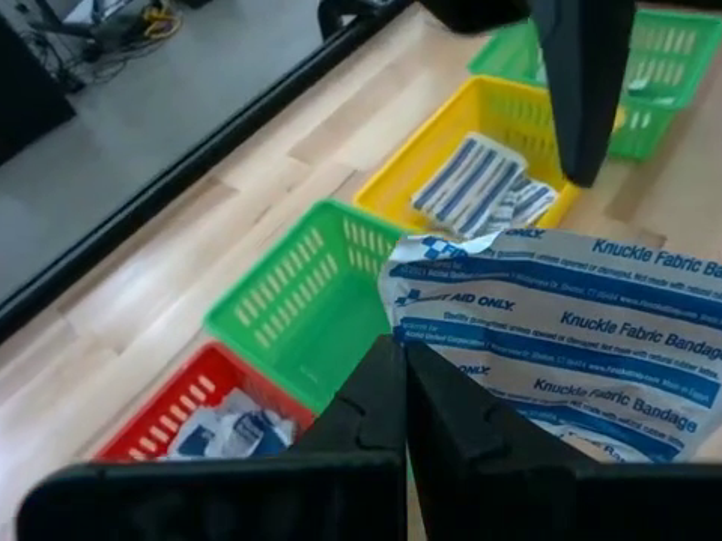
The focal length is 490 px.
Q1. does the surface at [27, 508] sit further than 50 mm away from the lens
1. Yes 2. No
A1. 2.

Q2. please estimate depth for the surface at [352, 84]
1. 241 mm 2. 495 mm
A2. 2.

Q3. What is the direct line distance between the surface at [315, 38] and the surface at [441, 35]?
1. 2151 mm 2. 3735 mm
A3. 1.

